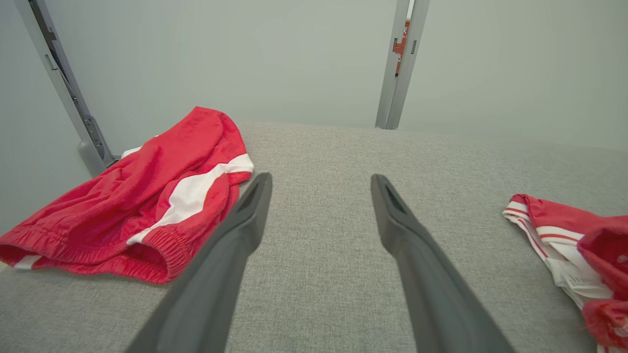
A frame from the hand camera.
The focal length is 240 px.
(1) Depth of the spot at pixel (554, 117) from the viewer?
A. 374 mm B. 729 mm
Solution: B. 729 mm
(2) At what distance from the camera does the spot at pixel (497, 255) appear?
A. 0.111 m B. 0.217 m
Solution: B. 0.217 m
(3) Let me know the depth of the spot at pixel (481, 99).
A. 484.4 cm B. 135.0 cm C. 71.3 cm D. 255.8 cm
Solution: C. 71.3 cm
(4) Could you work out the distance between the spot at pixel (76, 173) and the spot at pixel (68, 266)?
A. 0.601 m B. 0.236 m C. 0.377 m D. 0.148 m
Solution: A. 0.601 m
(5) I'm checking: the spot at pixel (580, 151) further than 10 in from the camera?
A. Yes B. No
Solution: A. Yes
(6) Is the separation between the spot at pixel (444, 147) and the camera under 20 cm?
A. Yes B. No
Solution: B. No
